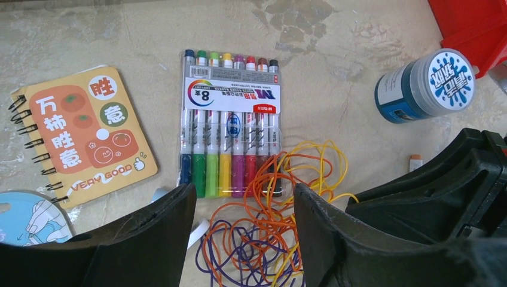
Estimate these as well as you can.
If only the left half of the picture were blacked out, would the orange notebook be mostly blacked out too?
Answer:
yes
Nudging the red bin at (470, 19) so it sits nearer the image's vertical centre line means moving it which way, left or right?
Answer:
left
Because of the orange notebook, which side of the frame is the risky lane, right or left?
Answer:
left
